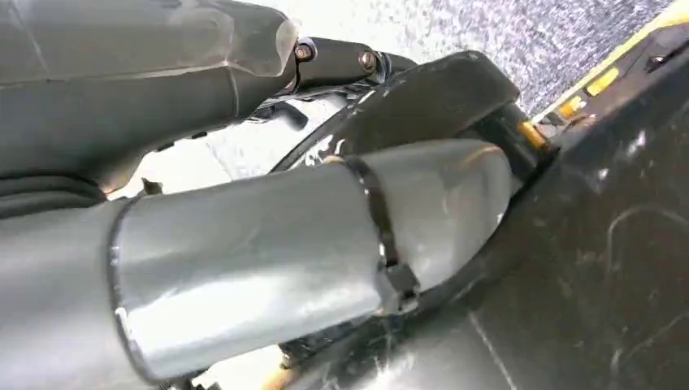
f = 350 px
From the camera, how far is the surface at (x=394, y=121) in millimeters? 79 mm
camera to the surface at (x=473, y=328) distance pls
Measure in millimeters. 65 mm
Estimate the distance between the camera and the surface at (x=361, y=343). Measure in millimeters. 69 mm
Is the separation between the surface at (x=621, y=119) and the camera under 200 mm? yes
Distance of the surface at (x=491, y=239) from the lens in millimeters? 71 mm
Looking at this photo, is the surface at (x=461, y=105) farther from the camera than the surface at (x=593, y=85)? no
So how far is the surface at (x=394, y=121) from the surface at (x=361, y=343) in millimeters? 48 mm
